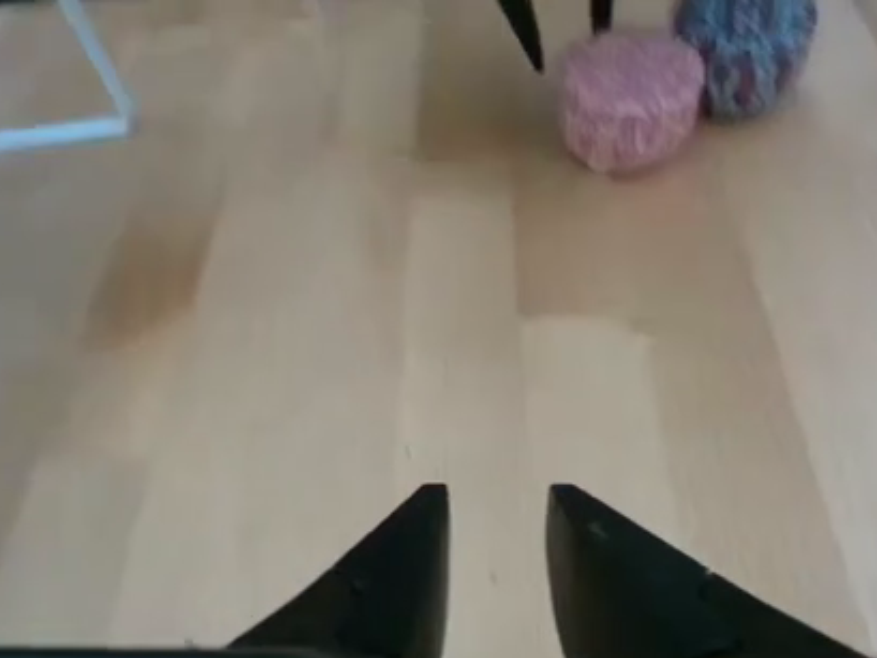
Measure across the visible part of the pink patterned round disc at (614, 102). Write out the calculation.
Actual span ≈ 5.6 cm
Edge pixels: (565, 102), (697, 102)
Apparent span = 697 − 565 = 132 px
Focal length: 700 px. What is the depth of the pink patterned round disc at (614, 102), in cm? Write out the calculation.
Distance = focal length × actual span / apparent span = 700 × 5.6 / 132 = 29.7 cm
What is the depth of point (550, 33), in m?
0.394
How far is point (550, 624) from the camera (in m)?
0.215
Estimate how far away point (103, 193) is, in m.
0.356
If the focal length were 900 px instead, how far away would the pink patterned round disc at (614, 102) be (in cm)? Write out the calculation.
Distance = focal length × actual span / apparent span = 900 × 5.6 / 132 = 38.2 cm
